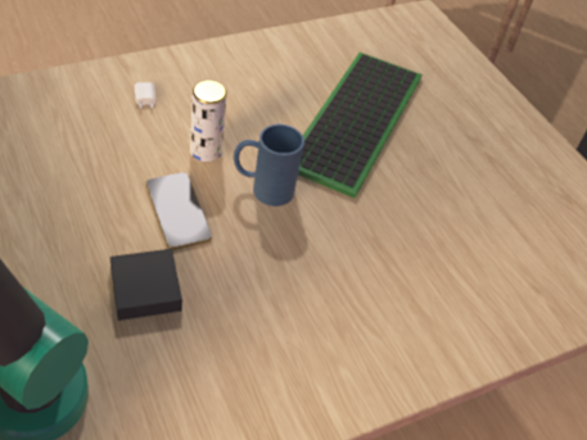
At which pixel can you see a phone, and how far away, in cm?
(177, 211), 117.1 cm

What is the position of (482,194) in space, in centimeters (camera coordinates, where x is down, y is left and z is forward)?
(-4.3, -31.3, 128.8)

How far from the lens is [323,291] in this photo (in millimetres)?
1118

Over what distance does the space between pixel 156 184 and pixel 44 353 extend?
0.44 m

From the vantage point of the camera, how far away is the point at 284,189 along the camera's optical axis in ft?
3.89

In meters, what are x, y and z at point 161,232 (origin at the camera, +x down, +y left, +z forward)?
(0.019, 0.198, 1.150)

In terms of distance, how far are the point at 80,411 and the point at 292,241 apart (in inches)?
15.72

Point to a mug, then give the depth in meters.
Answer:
[272,166], 1.146 meters

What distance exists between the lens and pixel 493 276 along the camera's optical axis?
117.7 centimetres

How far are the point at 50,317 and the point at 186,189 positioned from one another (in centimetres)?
40.3

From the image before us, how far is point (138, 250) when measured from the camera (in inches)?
44.24

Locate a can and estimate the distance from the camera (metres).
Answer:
(207, 121), 1.183 metres

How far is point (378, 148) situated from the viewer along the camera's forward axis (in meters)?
1.31

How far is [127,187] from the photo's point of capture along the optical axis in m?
1.20

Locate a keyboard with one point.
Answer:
(356, 123)

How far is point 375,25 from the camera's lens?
157.1 centimetres

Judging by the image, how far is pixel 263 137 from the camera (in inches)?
46.01

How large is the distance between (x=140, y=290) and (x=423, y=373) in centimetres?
39.6
